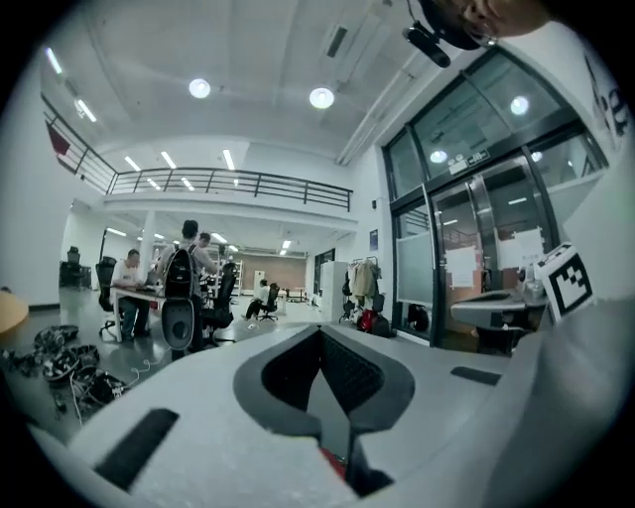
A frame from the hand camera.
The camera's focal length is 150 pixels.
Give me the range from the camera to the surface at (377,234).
Around 3100 millimeters
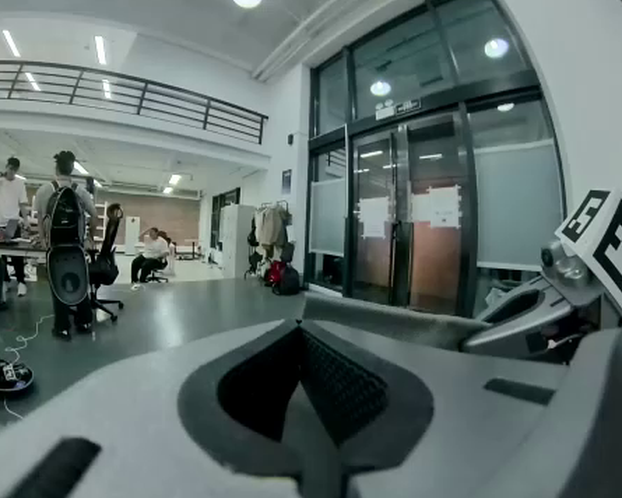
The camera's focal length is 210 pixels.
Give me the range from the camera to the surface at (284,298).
Around 3203 millimeters
